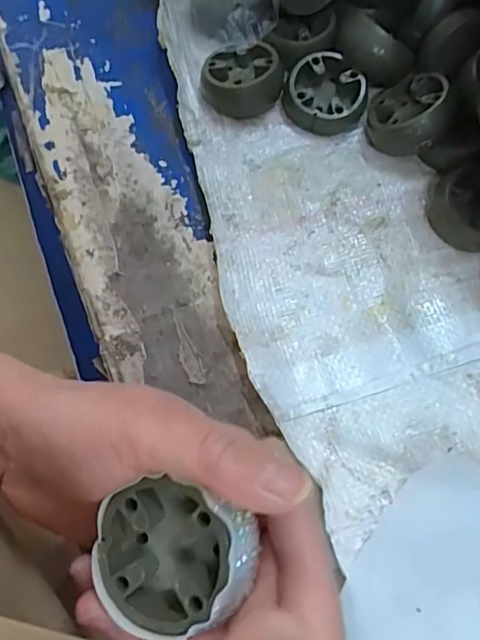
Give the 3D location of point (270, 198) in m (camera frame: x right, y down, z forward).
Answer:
(0.019, -0.075, 0.330)

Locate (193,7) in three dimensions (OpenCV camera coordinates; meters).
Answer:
(-0.032, -0.217, 0.371)

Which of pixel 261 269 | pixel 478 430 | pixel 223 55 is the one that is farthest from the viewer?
pixel 223 55

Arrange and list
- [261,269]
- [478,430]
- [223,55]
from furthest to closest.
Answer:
[223,55]
[261,269]
[478,430]

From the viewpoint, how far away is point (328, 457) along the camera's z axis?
26.7 cm

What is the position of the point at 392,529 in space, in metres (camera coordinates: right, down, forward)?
(0.073, 0.100, 0.254)

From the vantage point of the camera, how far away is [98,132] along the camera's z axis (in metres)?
0.348

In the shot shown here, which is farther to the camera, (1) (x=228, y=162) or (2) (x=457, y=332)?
(1) (x=228, y=162)

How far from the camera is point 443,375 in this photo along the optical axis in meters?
0.290

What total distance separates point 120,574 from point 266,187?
0.237 meters

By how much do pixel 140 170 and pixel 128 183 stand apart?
12 millimetres

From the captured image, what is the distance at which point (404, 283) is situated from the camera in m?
0.311

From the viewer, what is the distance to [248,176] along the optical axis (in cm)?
34.0

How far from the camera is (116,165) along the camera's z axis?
1.117ft

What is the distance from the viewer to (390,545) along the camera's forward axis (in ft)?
0.829

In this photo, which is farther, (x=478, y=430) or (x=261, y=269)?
(x=261, y=269)

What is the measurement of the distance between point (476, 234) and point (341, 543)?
0.190 m

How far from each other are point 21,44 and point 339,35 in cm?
21.8

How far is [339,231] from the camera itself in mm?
321

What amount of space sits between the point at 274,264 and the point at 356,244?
50 mm

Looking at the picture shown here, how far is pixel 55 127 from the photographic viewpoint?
0.348 metres

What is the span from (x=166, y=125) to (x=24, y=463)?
246mm

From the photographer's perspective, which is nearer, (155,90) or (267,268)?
(267,268)
